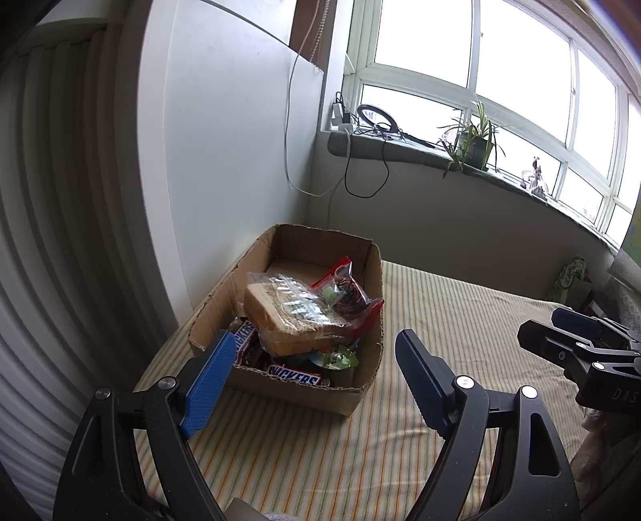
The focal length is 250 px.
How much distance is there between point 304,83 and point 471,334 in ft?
2.091

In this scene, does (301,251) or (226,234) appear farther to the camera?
(301,251)

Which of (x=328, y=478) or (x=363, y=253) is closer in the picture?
(x=328, y=478)

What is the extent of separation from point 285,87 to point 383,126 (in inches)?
39.38

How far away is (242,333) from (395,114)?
1499 millimetres

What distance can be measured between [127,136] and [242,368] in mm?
220

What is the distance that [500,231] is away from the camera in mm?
690

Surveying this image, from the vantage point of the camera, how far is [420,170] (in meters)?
0.683

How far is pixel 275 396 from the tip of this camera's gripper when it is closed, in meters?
0.116

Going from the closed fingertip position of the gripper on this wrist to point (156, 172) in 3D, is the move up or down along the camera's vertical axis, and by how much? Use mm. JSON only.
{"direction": "up", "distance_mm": 122}

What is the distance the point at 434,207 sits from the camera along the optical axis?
725mm

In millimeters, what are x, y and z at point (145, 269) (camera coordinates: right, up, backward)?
(-187, -3, -223)

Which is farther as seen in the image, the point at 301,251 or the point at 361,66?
the point at 361,66

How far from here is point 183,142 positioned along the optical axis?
0.690ft

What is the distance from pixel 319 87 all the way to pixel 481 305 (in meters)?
0.716

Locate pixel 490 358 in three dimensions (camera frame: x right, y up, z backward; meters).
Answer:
(0.253, -0.133, -0.274)

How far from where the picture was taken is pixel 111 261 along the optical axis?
23.8cm

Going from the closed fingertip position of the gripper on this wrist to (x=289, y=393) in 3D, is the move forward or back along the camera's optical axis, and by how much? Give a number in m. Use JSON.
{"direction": "forward", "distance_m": 0.056}

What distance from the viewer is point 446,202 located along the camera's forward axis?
70.5 cm

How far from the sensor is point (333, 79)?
2.253ft

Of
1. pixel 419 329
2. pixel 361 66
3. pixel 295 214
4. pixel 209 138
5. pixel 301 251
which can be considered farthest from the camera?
pixel 361 66

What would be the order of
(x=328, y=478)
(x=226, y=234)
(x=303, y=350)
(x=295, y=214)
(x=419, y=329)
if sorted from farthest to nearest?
(x=295, y=214) > (x=226, y=234) > (x=419, y=329) > (x=303, y=350) > (x=328, y=478)

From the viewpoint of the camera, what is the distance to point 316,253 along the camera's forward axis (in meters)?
0.406

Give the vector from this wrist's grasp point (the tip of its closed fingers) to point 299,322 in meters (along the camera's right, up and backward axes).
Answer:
(-0.015, -0.017, -0.095)

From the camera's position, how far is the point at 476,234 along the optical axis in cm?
72.2

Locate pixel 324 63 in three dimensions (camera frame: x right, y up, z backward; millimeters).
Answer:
(26, 629, -572)

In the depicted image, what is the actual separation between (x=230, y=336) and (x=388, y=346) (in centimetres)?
23.5
